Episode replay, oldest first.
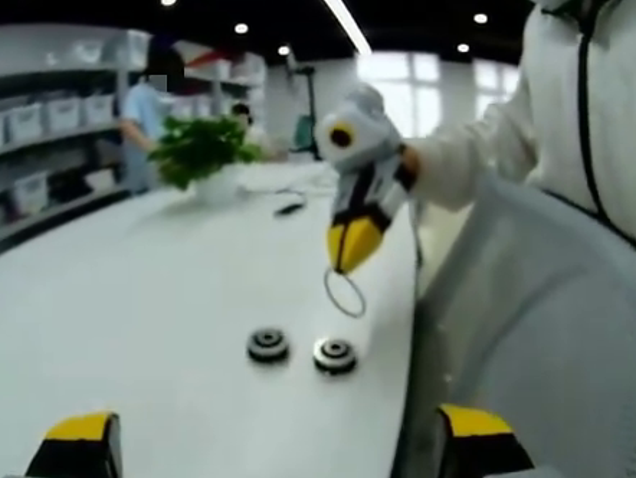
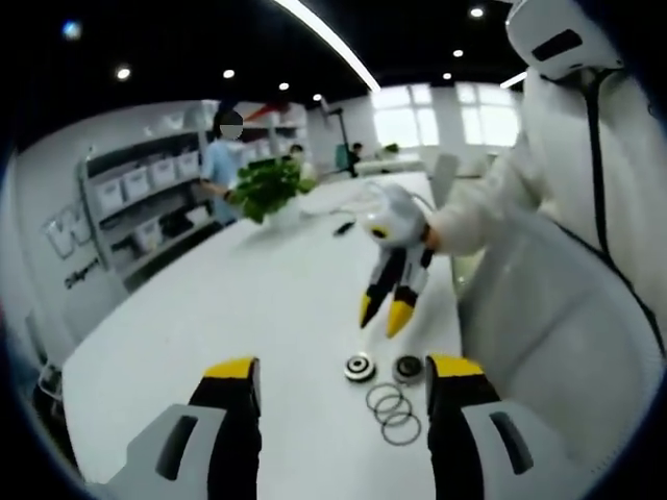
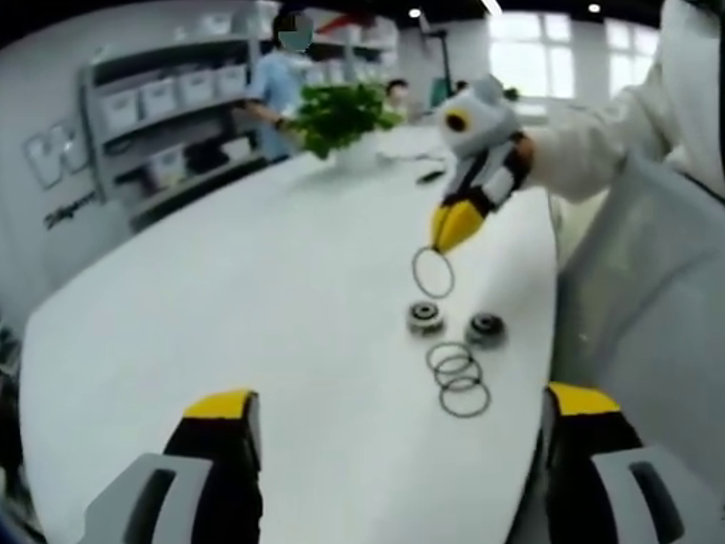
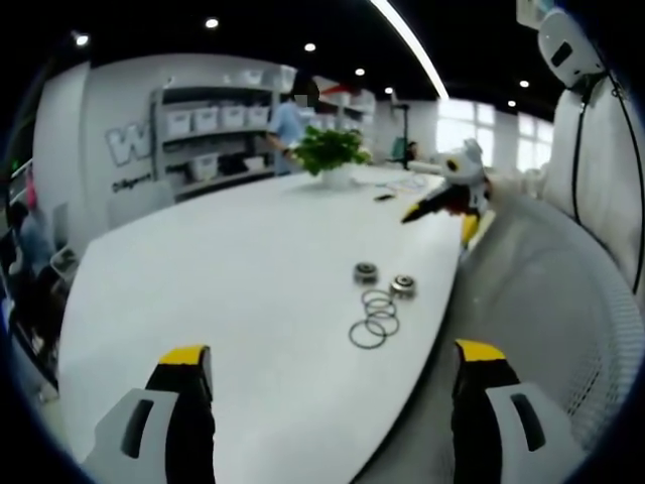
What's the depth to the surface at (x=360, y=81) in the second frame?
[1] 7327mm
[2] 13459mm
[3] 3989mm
3
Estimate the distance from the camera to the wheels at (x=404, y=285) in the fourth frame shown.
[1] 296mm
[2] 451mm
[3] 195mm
1
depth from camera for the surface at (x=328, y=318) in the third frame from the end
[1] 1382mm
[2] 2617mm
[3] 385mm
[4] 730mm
3
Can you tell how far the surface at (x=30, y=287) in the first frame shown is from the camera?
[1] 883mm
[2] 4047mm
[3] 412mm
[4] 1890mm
3
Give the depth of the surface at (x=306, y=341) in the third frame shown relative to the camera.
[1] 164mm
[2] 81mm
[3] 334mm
3
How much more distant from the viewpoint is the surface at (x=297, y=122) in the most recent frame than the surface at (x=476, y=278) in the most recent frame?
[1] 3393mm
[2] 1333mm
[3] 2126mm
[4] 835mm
2
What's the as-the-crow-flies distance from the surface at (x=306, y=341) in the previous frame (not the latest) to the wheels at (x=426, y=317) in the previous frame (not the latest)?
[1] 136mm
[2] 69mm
1
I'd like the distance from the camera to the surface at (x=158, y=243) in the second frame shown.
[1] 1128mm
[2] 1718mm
2
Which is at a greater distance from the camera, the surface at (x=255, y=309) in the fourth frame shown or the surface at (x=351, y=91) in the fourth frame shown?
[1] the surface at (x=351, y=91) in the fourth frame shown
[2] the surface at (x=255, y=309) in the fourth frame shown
1
